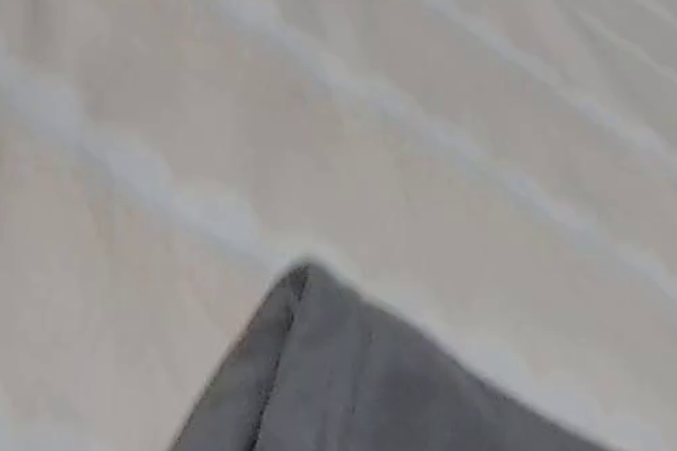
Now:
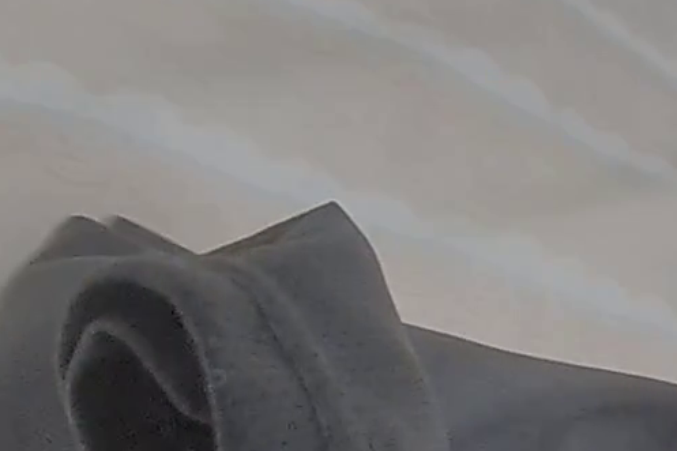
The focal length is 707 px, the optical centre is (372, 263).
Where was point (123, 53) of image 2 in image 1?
[590, 357]
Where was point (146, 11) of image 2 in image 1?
[599, 315]
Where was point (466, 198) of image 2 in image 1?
out of view
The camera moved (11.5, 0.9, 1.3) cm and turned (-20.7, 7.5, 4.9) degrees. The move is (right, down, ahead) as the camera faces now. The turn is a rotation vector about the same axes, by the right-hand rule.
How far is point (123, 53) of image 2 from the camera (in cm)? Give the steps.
In image 1: (590, 357)
Lens distortion: too large to triangulate
Depth by eye ~ 20.5 cm
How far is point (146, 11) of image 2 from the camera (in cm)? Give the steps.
In image 1: (599, 315)
Lens distortion: too large to triangulate
Depth by eye ~ 21.2 cm
